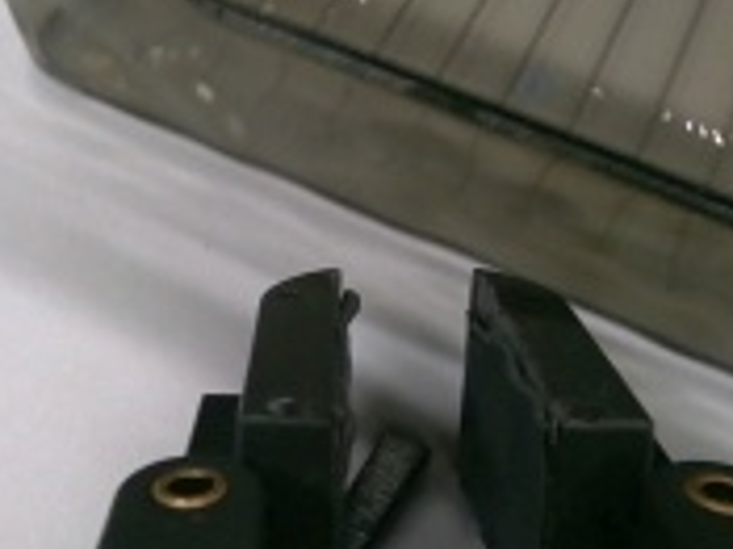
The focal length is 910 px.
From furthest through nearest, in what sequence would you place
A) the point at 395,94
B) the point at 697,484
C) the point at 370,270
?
the point at 370,270 > the point at 395,94 > the point at 697,484

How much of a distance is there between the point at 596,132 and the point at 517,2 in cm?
1.7

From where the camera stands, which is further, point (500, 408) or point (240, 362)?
point (240, 362)

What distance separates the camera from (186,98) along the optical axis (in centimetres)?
11.9

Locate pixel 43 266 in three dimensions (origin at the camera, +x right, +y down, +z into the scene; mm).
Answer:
(-43, -1, 119)

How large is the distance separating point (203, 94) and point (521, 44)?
0.148ft

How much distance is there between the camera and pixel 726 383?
11.6cm

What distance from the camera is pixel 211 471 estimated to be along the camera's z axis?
65 millimetres

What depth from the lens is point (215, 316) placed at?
117mm

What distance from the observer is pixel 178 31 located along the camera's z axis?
107 millimetres

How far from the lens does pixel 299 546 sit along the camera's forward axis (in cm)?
6.9

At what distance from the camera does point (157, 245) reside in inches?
4.77

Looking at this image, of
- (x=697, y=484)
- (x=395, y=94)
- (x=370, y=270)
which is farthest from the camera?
(x=370, y=270)

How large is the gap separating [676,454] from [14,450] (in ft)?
0.262

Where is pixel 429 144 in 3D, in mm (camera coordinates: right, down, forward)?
(7, -15, 105)

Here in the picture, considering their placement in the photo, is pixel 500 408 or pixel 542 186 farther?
pixel 542 186

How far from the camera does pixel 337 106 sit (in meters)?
0.106

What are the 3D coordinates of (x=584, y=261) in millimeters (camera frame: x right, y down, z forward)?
(26, -1, 111)

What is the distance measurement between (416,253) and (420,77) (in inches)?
1.22

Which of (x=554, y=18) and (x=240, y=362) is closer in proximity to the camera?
(x=554, y=18)

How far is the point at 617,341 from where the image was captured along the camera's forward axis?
119 mm

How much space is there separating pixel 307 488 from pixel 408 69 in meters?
0.049
